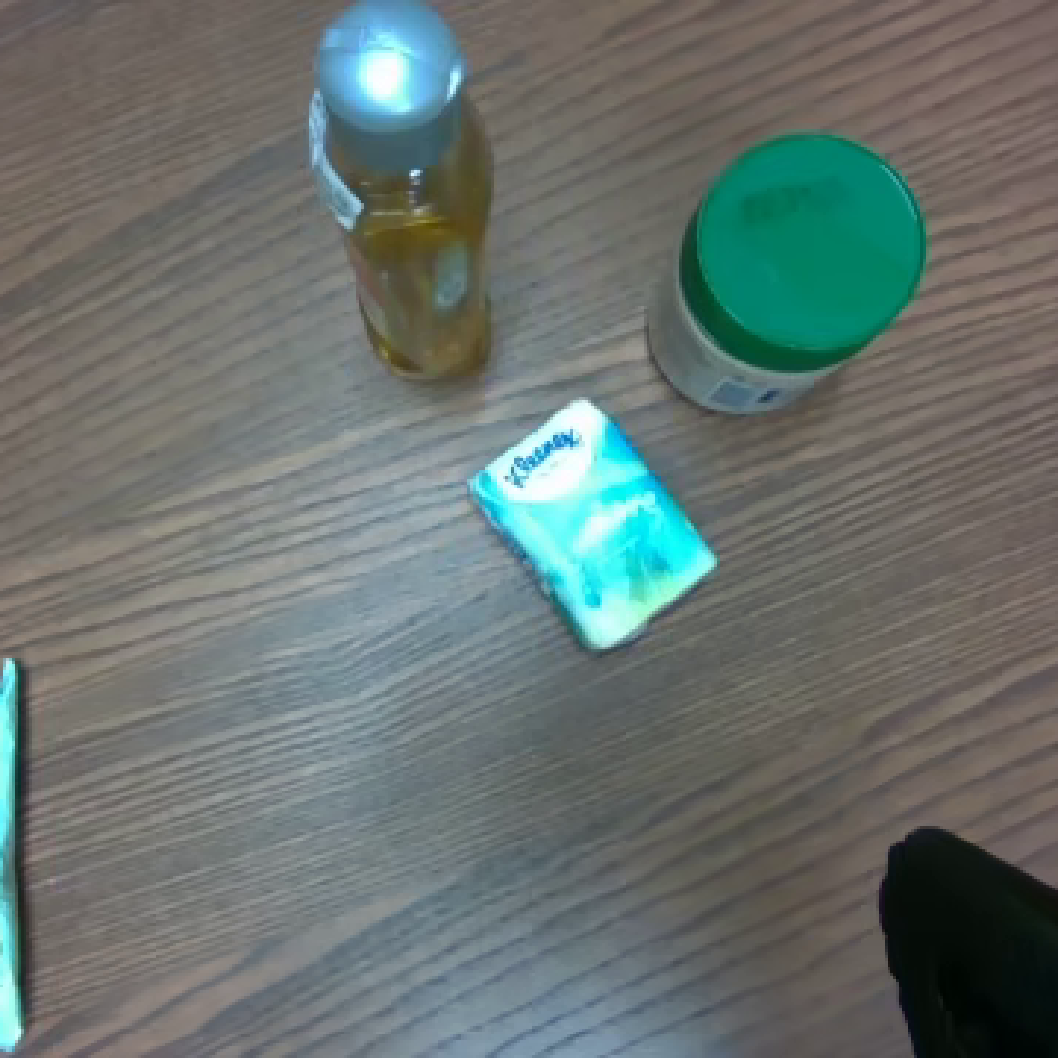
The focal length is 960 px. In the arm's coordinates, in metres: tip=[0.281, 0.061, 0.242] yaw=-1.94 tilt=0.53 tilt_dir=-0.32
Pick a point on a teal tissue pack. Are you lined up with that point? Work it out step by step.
Teal tissue pack: at (571, 498)
Spot straight below the gripper: (454, 695)
Gap right in the image ≈ 0.040 m
Gap up in the image ≈ 0.069 m
Image right, in the arm's axes = (cos(yaw), sin(yaw)) = (cos(-1.94), sin(-1.94)) = (-0.361, -0.933)
Image up, in the arm's axes = (-sin(yaw), cos(yaw)) = (0.933, -0.361)
Move = gap right * image right + gap up * image up = 0.040 * (-0.361, -0.933) + 0.069 * (0.933, -0.361) = (0.050, -0.062) m
New position = tip + move = (0.281, 0.061) + (0.050, -0.062) = (0.331, -0.001) m
Length of the move = sqrt(0.050^2 + (-0.062)^2) = 0.080 m
Lined up (within 0.02 m)? 0.080 >= 0.02, so no
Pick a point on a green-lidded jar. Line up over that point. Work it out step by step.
Green-lidded jar: at (794, 277)
Spot straight below the gripper: (454, 695)
Gap right in the image ≈ 0.097 m
Gap up in the image ≈ 0.124 m
Image right, in the arm's axes = (cos(yaw), sin(yaw)) = (cos(-1.94), sin(-1.94)) = (-0.361, -0.933)
Image up, in the arm's axes = (-sin(yaw), cos(yaw)) = (0.933, -0.361)
Move = gap right * image right + gap up * image up = 0.097 * (-0.361, -0.933) + 0.124 * (0.933, -0.361) = (0.081, -0.135) m
New position = tip + move = (0.281, 0.061) + (0.081, -0.135) = (0.362, -0.074) m
Length of the move = sqrt(0.081^2 + (-0.135)^2) = 0.157 m
Already lined up (within 0.02 m)? 0.157 >= 0.02, so no
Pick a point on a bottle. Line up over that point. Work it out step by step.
Bottle: at (395, 127)
Spot straight below the gripper: (454, 695)
Gap right in the image ≈ -0.012 m
Gap up in the image ≈ 0.131 m
Image right, in the arm's axes = (cos(yaw), sin(yaw)) = (cos(-1.94), sin(-1.94)) = (-0.361, -0.933)
Image up, in the arm's axes = (-sin(yaw), cos(yaw)) = (0.933, -0.361)
Move = gap right * image right + gap up * image up = -0.012 * (-0.361, -0.933) + 0.131 * (0.933, -0.361) = (0.127, -0.036) m
New position = tip + move = (0.281, 0.061) + (0.127, -0.036) = (0.408, 0.025) m
Length of the move = sqrt(0.127^2 + (-0.036)^2) = 0.132 m
Already lined up (within 0.02 m)? 0.132 >= 0.02, so no
